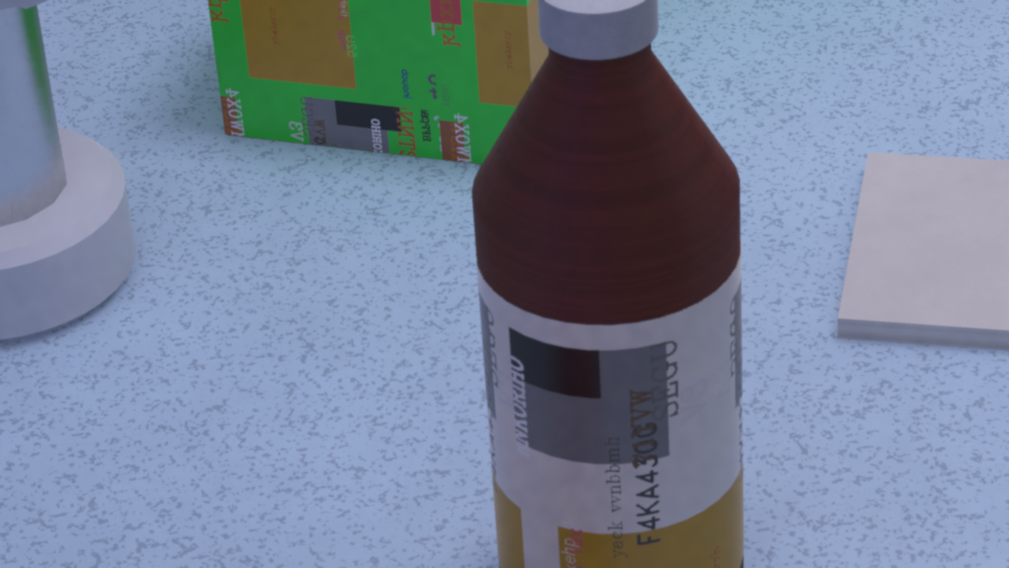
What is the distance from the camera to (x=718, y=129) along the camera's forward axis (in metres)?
1.021

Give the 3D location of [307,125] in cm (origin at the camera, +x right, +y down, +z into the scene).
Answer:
(-7.1, -5.7, 102.2)

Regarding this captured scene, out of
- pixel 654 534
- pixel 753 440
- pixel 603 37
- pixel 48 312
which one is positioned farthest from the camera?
pixel 48 312

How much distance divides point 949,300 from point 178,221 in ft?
0.883

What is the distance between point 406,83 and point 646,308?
295 mm

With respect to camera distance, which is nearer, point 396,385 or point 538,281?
point 538,281

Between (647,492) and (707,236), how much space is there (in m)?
0.077

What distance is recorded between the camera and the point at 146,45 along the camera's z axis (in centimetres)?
109.5

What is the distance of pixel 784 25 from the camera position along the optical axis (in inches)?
42.51

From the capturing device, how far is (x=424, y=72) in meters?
0.994

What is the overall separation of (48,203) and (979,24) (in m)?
0.362

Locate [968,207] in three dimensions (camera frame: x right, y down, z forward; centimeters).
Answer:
(15.6, -2.6, 95.7)

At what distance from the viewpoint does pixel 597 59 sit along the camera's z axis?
703 mm

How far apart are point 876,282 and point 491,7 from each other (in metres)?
0.163

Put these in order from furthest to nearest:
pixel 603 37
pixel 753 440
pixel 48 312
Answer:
1. pixel 48 312
2. pixel 753 440
3. pixel 603 37

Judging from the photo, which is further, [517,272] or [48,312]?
[48,312]

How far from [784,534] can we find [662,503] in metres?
0.086

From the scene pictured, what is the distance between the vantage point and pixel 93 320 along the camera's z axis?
0.944m

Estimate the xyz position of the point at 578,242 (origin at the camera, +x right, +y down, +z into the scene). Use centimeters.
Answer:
(1.9, -1.0, 71.3)

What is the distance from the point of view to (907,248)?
93.9 centimetres

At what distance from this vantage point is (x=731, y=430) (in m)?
0.766

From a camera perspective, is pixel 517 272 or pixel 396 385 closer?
pixel 517 272

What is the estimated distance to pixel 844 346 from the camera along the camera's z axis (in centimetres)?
90.9
